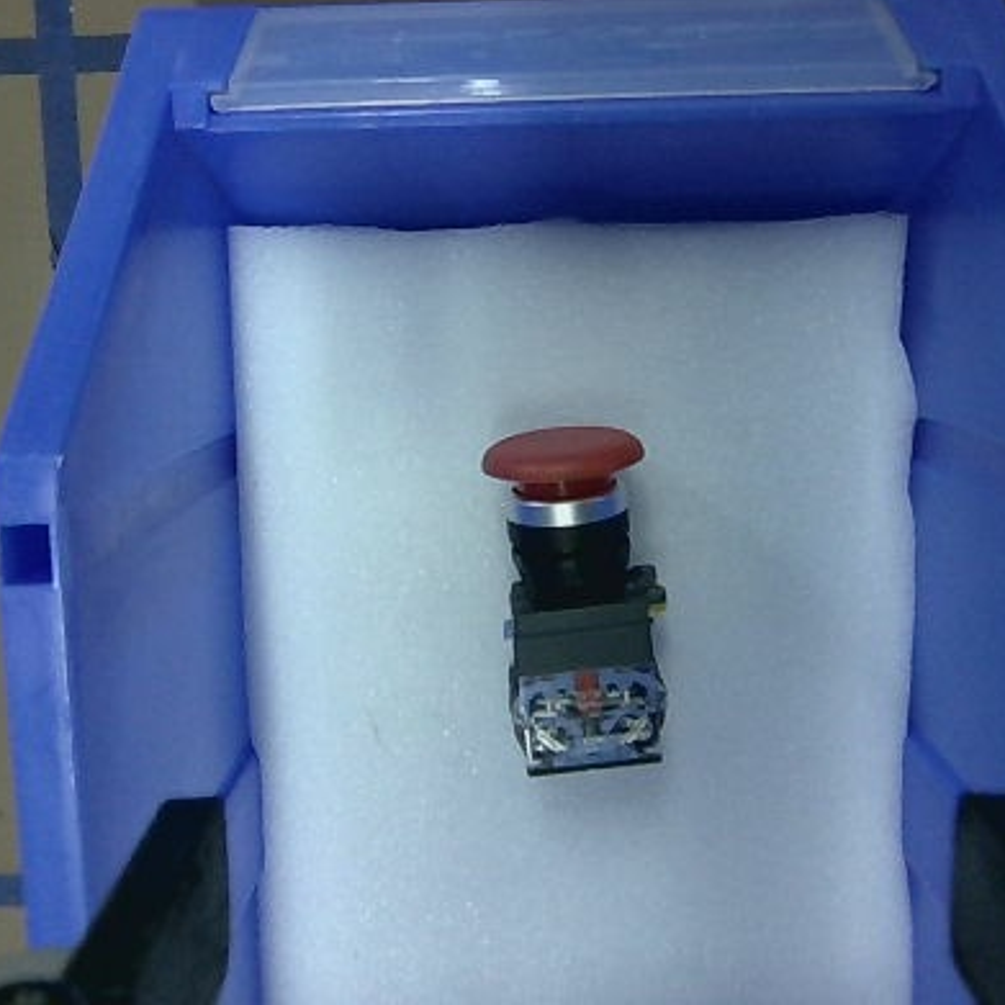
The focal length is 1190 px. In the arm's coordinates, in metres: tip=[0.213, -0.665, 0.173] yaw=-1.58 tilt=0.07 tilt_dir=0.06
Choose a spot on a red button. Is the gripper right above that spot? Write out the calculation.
Red button: pixel (556, 463)
Spot straight below the gripper: (568, 615)
Gap right in the picture ≈ -0.002 m
Gap up in the picture ≈ 0.036 m
Picture right, in the arm's axes = (cos(yaw), sin(yaw)) = (cos(-1.58), sin(-1.58)) = (-0.009, -1.000)
Picture up, in the arm's axes = (-sin(yaw), cos(yaw)) = (1.000, -0.009)
Move = gap right × picture right + gap up × picture up = -0.002 × (-0.009, -1.000) + 0.036 × (1.000, -0.009) = (0.036, 0.002) m
Goal = tip + move = (0.213, -0.665) + (0.036, 0.002) = (0.249, -0.663) m
Distance to move = √(0.036² + 0.002²) = 0.036 m
Lined up (within 0.02 m)? 0.036 ≥ 0.02, so no
